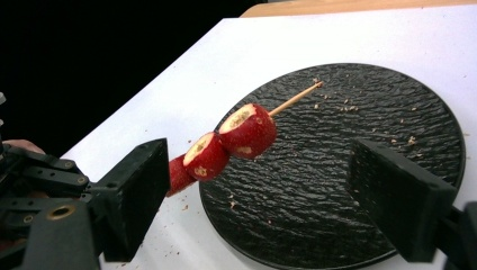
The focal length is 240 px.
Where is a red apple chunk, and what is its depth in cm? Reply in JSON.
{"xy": [248, 131], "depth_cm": 13.0}
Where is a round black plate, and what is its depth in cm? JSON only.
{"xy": [285, 215], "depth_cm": 18.5}
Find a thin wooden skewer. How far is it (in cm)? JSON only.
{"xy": [318, 83], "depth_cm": 25.5}
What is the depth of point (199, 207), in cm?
24.4
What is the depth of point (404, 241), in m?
0.071
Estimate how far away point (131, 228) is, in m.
0.068
